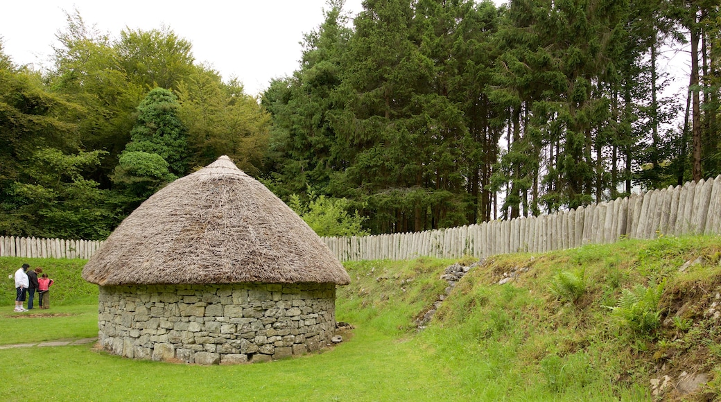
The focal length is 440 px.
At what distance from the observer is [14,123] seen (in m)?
23.2

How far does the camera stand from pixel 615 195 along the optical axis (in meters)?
19.2

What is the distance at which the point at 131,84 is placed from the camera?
31.6m

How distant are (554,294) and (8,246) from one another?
22876 mm

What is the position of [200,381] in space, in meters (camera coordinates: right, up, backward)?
(-3.13, -3.52, -8.49)

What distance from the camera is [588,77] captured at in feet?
67.6

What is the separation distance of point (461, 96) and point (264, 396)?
21182 millimetres

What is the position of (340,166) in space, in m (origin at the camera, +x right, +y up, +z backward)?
(-1.36, 2.29, -29.06)

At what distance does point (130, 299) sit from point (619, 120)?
20946 millimetres

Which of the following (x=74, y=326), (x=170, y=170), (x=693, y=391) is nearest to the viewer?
(x=693, y=391)

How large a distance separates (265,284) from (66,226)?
64.9ft

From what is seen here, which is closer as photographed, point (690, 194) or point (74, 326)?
point (690, 194)

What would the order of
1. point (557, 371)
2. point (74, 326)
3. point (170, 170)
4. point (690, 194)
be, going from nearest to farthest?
point (557, 371) < point (690, 194) < point (74, 326) < point (170, 170)

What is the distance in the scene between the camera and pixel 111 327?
37.0 feet

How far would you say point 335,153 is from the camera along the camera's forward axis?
27000 millimetres

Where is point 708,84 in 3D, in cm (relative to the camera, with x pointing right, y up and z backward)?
(1436, 479, -1795)

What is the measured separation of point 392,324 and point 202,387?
5807 millimetres

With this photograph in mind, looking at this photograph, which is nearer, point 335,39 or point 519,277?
point 519,277

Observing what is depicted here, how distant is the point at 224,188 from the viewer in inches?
466

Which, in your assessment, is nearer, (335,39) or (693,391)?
(693,391)

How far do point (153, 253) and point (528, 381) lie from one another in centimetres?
846

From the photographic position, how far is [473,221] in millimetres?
26234

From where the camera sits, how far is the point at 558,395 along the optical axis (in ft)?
18.7
